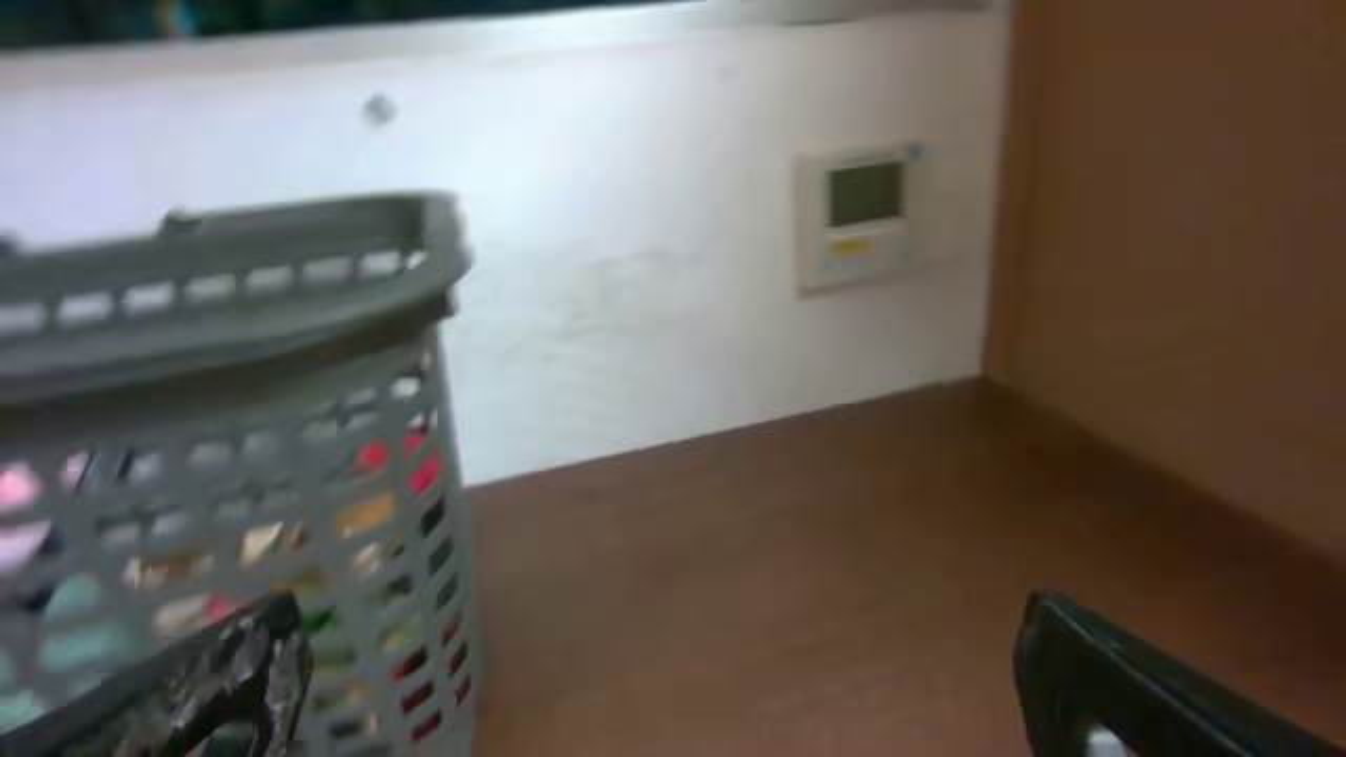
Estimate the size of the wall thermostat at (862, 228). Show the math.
Physical size ~ 12.2 cm
Edges: (862, 150), (862, 280)
Size in the image = 280 - 150 = 130 px
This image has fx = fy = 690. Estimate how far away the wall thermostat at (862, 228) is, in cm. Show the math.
Depth = focal length * physical size / size in the image = 690 * 12.2 / 130 = 64.8 cm
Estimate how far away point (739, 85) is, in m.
0.573
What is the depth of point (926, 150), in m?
0.638
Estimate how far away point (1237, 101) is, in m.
0.472
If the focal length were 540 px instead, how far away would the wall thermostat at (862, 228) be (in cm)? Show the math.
Depth = focal length * physical size / size in the image = 540 * 12.2 / 130 = 50.7 cm
